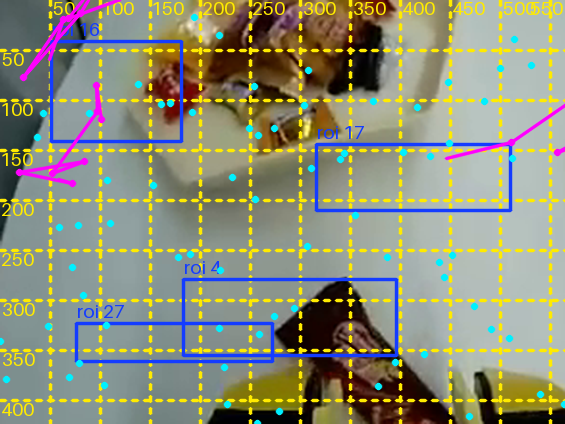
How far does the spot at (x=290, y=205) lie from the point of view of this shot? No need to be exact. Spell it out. one hundred ninety-eight millimetres
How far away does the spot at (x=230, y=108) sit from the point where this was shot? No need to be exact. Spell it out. two hundred thirty-one millimetres
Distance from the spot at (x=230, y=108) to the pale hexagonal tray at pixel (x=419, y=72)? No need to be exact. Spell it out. one hundred nine millimetres
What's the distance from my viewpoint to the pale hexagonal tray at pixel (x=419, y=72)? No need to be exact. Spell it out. two hundred five millimetres
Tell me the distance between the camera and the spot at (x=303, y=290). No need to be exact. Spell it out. one hundred seventy-six millimetres
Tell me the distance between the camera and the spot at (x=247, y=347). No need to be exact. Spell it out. one hundred seventy-three millimetres
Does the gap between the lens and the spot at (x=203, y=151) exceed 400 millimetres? no
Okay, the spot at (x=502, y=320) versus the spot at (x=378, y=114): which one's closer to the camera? the spot at (x=502, y=320)
